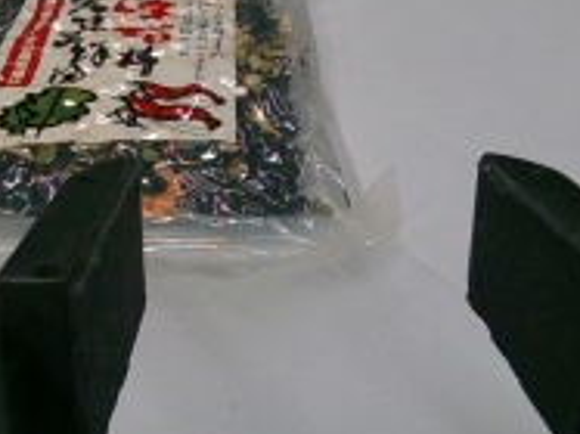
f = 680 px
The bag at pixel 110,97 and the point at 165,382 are 115 mm apart.
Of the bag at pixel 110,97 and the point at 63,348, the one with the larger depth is the bag at pixel 110,97.
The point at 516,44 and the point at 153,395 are 236 mm apart.
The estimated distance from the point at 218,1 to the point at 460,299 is 183 mm.
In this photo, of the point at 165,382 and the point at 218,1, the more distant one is the point at 218,1.
